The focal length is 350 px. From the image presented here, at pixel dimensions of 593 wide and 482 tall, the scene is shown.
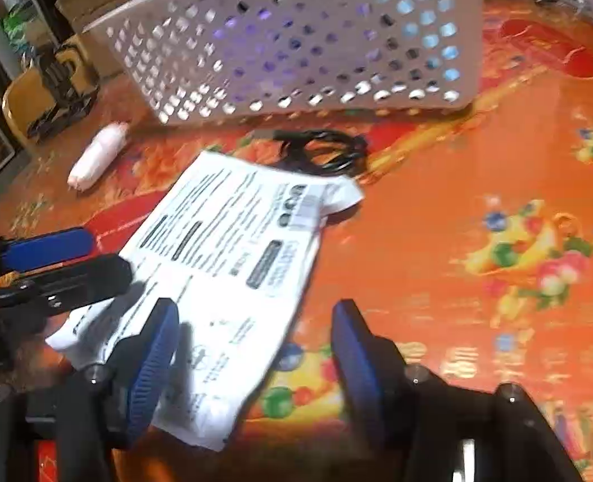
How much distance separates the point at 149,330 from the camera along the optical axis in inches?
3.85

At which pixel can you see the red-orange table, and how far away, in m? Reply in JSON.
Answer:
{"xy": [512, 167], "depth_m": 0.168}

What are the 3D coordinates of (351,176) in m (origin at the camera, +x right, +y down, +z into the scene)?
(0.031, -0.036, 0.193)

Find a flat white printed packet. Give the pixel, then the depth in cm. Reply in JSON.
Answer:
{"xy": [225, 257], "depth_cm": 15.3}

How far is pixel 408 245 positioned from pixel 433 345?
0.050 meters

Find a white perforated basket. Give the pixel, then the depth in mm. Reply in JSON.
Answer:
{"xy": [315, 43], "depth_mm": 181}

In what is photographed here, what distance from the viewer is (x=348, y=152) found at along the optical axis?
0.196 metres

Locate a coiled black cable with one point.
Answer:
[324,153]

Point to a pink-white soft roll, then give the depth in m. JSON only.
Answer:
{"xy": [96, 158], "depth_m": 0.253}

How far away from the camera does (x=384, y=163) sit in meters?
0.196

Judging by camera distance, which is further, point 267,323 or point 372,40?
point 372,40

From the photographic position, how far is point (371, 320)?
138mm

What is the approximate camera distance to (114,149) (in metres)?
0.267

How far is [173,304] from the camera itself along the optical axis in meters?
0.121

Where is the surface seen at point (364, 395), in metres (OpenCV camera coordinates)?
(0.020, 0.043, 0.088)

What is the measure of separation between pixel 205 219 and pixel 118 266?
5.1 centimetres

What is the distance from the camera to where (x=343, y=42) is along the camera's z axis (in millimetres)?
177

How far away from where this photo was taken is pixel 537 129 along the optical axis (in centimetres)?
18.1

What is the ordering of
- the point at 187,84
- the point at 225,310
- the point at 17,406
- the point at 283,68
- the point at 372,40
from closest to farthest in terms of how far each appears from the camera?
the point at 17,406, the point at 225,310, the point at 372,40, the point at 283,68, the point at 187,84

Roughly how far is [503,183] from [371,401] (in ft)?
0.469

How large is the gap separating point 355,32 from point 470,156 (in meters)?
0.098

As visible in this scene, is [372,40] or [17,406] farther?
[372,40]
